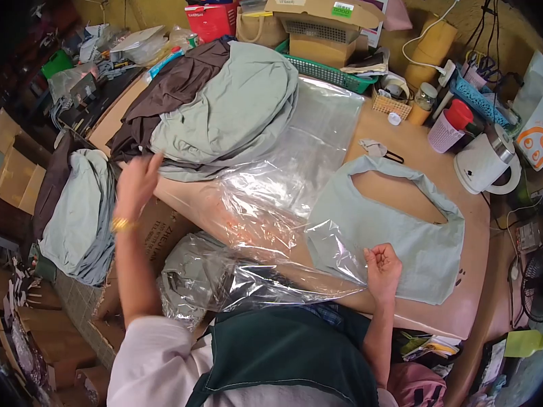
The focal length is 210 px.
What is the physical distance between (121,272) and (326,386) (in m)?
0.333

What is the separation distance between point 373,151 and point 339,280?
0.321 metres

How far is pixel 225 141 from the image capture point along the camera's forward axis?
411mm

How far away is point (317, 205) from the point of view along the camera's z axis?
40.5cm

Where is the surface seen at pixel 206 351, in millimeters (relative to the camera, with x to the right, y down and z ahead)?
(-82, 185, 203)

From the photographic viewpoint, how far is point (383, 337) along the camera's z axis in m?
0.296

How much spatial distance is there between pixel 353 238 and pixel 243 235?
0.726 ft

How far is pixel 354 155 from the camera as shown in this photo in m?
0.478

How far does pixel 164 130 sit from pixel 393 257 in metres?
0.551

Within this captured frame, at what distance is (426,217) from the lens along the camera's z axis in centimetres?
48.9

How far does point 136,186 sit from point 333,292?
1.303 ft

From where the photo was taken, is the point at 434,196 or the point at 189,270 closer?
the point at 434,196

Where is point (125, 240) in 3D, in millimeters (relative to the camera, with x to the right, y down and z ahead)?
(-228, 56, 265)

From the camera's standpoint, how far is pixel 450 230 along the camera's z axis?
35.3 cm

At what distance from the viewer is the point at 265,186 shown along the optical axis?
1.487ft

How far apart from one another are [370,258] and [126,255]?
1.392 feet

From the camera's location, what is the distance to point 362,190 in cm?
46.8

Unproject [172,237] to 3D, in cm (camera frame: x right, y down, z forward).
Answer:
(-46.8, 15.8, 89.6)

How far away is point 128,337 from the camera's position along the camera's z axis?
189 millimetres
